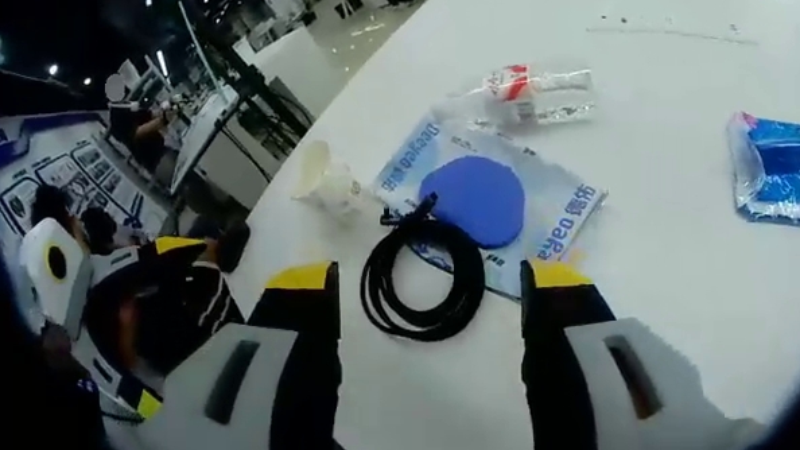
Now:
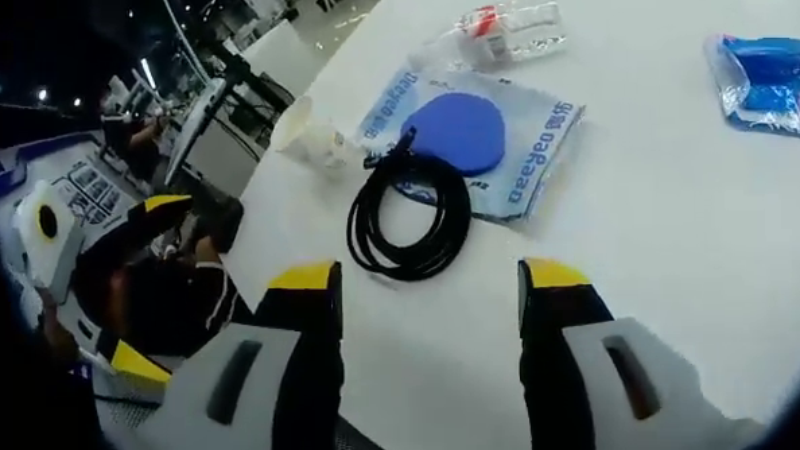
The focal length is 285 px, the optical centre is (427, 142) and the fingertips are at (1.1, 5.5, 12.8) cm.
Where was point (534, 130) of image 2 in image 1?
[553, 211]
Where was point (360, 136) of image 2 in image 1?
[377, 187]
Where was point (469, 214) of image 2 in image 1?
[483, 286]
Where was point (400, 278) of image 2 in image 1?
[412, 337]
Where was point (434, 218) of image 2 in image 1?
[449, 287]
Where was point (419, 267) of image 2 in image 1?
[431, 328]
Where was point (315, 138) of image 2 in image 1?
[333, 188]
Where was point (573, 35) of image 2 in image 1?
[600, 99]
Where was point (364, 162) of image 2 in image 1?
[381, 218]
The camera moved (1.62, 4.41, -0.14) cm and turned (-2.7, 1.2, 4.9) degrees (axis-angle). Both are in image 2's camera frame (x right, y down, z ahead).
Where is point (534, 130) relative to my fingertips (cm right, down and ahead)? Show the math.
Same point in image 1: (553, 211)
Lens distortion: too large to triangulate
Depth ≈ 20.3 cm
Right of the camera ≈ 8.0 cm
Down from the camera ≈ -0.9 cm
Offset = (right, down, depth) − fingertips = (8.0, -0.9, 20.3) − (1.1, 5.5, 12.8) = (6.9, -6.4, 7.5) cm
If I closed now, would that point be between the fingertips? no
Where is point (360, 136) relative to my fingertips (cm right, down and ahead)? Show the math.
Same point in image 1: (377, 187)
Lens distortion: small
Without the rotation = (377, 187) rotated by (2.7, -1.2, -4.9) degrees = (375, 178)
Parallax in y = 178 − 136 = 42 px
Pixels from centre = 178 − 142 = 36 px
Depth = (focal length × move down − pixels from centre × move ahead) / parallax = (285 × 4.41 − 36 × (-0.14)) / 42 = (1256.85 − (-5.04)) / 42 = 1261.89 / 42 = 30.0 cm
Right of the camera = (x − centre x) × depth / focal length = (360 − 427) × 30.0 / 285 = -7.1 cm
Down from the camera = (y − centre y) × depth / focal length = (136 − 142) × 30.0 / 285 = -0.6 cm
Offset = (right, down, depth) − fingertips = (-7.1, -0.6, 30.0) − (1.1, 5.5, 12.8) = (-8.2, -6.1, 17.2) cm
If I closed now, would that point be between the fingertips? no
